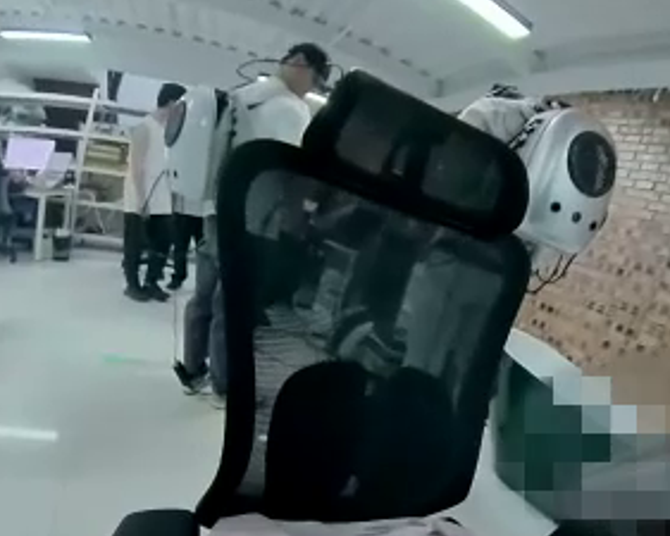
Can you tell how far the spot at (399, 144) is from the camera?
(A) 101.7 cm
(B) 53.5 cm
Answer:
B
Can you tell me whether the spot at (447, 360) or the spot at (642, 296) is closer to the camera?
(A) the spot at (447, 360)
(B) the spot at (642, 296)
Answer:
A
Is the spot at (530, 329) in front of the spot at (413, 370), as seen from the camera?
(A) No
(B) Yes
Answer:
A
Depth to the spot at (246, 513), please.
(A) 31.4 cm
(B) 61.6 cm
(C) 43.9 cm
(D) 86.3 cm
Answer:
C
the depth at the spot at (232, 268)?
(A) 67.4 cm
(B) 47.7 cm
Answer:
B
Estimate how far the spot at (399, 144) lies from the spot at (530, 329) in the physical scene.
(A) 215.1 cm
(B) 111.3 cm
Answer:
A
